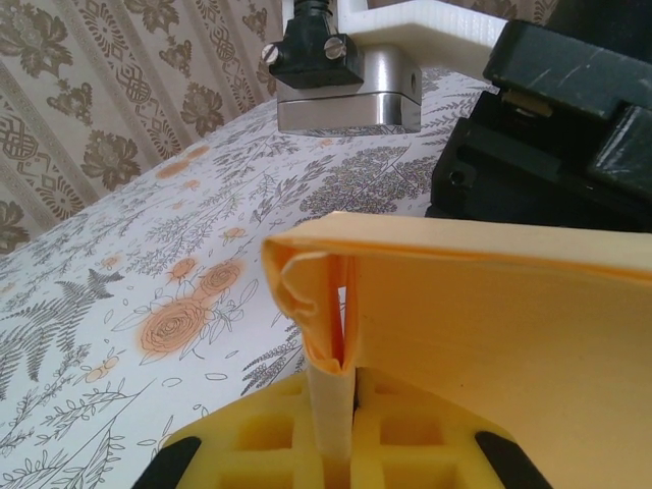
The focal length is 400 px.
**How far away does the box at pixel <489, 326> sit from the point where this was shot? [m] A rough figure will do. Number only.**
0.07

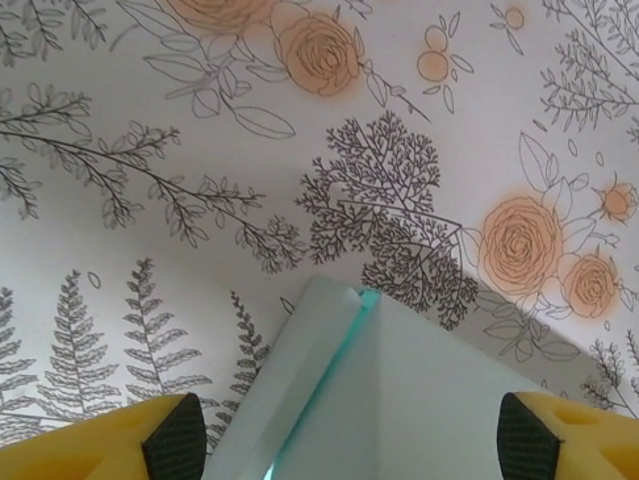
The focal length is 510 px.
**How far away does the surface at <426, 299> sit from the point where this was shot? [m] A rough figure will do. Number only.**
0.19

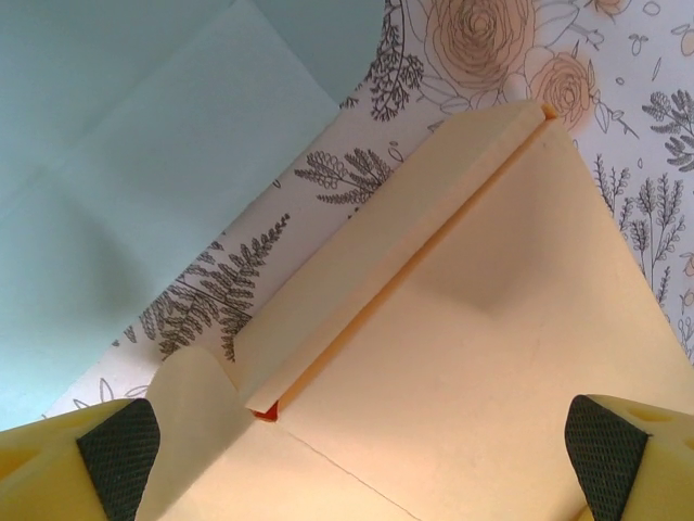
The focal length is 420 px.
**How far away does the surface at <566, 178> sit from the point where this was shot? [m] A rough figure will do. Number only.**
0.11

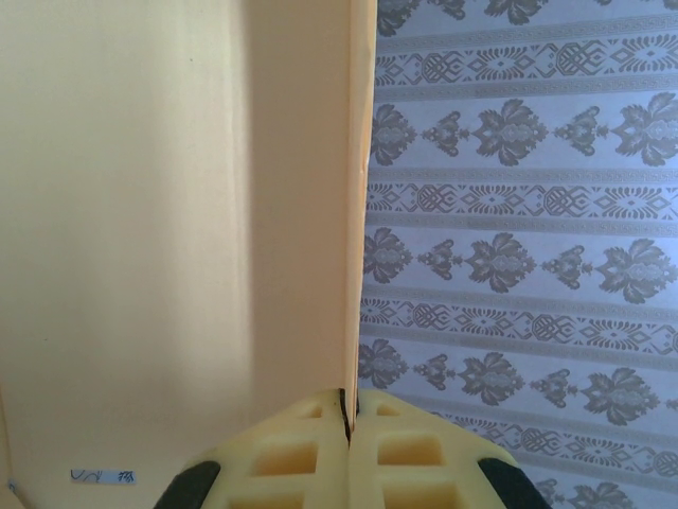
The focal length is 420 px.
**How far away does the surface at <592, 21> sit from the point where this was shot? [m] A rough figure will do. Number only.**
0.40

